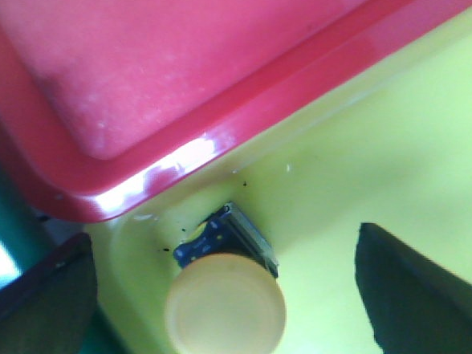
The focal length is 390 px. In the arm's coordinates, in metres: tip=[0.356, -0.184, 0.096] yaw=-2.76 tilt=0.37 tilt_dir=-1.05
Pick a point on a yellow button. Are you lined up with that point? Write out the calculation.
Yellow button: at (225, 301)
Where the gripper would land: (229, 257)
Gap right in the picture ≈ -0.001 m
Gap up in the picture ≈ -0.014 m
Picture right, in the arm's axes = (cos(yaw), sin(yaw)) = (cos(-2.76), sin(-2.76)) = (-0.928, -0.372)
Picture up, in the arm's axes = (-sin(yaw), cos(yaw)) = (0.372, -0.928)
Move = gap right × picture right + gap up × picture up = -0.001 × (-0.928, -0.372) + (-0.014) × (0.372, -0.928) = (-0.004, 0.013) m
New position = tip + move = (0.356, -0.184) + (-0.004, 0.013) = (0.352, -0.171) m
Distance to move = √((-0.004)² + 0.013²) = 0.014 m
Lined up (within 0.02 m)? 0.014 < 0.02, so yes
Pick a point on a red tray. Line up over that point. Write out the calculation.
Red tray: at (168, 58)
Where the gripper would land: (229, 257)
Gap right in the picture ≈ -0.028 m
Gap up in the picture ≈ 0.077 m
Picture right, in the arm's axes = (cos(yaw), sin(yaw)) = (cos(-2.76), sin(-2.76)) = (-0.928, -0.372)
Picture up, in the arm's axes = (-sin(yaw), cos(yaw)) = (0.372, -0.928)
Move = gap right × picture right + gap up × picture up = -0.028 × (-0.928, -0.372) + 0.077 × (0.372, -0.928) = (0.055, -0.061) m
New position = tip + move = (0.356, -0.184) + (0.055, -0.061) = (0.411, -0.245) m
Distance to move = √(0.055² + (-0.061)²) = 0.082 m
Already lined up (within 0.02 m)? 0.082 ≥ 0.02, so no
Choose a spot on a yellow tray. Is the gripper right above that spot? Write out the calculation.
Yellow tray: at (384, 170)
Where the gripper would land: (229, 257)
Gap right in the picture ≈ 0.072 m
Gap up in the picture ≈ 0.021 m
Picture right, in the arm's axes = (cos(yaw), sin(yaw)) = (cos(-2.76), sin(-2.76)) = (-0.928, -0.372)
Picture up, in the arm's axes = (-sin(yaw), cos(yaw)) = (0.372, -0.928)
Move = gap right × picture right + gap up × picture up = 0.072 × (-0.928, -0.372) + 0.021 × (0.372, -0.928) = (-0.059, -0.046) m
New position = tip + move = (0.356, -0.184) + (-0.059, -0.046) = (0.297, -0.230) m
Distance to move = √((-0.059)² + (-0.046)²) = 0.075 m
Lined up (within 0.02 m)? 0.075 ≥ 0.02, so no
